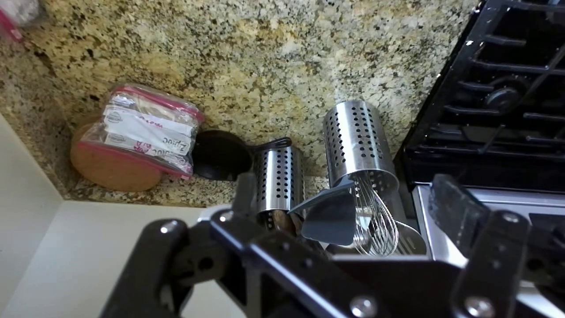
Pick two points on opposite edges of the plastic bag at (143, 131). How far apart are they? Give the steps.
True size ≈ 13.9 cm
Edge pixels: (135, 159), (156, 90)
Apparent size = √((156 − 135)² + (159 − 90)²) = 72 px
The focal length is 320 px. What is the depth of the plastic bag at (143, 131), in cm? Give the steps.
Distance from the camera = focal length × true size / apparent size = 320 × 13.9 / 72 = 61.8 cm
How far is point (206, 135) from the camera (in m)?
0.708
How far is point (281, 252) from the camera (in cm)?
8.9
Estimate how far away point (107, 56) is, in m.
0.577
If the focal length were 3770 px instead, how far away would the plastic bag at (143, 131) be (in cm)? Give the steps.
Distance from the camera = focal length × true size / apparent size = 3770 × 13.9 / 72 = 727.8 cm
